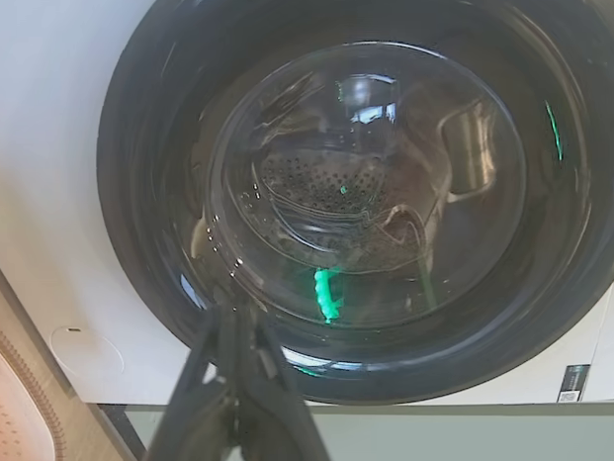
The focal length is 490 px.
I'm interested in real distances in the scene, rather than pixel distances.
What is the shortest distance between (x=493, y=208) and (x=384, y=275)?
0.13 m

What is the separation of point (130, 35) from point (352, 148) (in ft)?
0.73

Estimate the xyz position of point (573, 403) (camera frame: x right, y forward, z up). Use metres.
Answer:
(0.320, 0.610, -0.209)

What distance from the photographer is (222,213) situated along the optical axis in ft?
1.58

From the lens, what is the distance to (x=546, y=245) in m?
0.46

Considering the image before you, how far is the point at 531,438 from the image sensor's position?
2.153ft

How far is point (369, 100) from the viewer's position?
0.44 m

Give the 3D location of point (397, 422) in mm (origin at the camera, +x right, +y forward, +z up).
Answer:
(123, 669, -263)

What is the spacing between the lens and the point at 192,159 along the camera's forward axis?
439 millimetres

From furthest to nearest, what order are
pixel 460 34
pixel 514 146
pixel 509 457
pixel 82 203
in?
pixel 509 457, pixel 82 203, pixel 514 146, pixel 460 34

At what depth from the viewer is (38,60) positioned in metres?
0.43

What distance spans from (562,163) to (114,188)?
402 mm

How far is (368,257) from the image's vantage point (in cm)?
53.7

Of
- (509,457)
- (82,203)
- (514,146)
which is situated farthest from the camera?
(509,457)

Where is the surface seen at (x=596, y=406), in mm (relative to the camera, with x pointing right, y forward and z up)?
(348, 613, -213)

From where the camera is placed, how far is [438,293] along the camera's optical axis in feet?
1.75

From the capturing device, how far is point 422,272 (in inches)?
20.92

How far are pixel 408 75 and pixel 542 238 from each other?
19.2 centimetres

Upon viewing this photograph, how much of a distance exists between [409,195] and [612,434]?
428 millimetres

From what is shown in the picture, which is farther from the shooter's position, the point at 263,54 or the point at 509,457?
the point at 509,457

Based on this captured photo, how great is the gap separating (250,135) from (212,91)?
0.191ft

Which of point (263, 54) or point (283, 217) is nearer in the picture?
point (263, 54)

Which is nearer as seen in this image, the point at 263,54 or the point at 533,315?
the point at 263,54
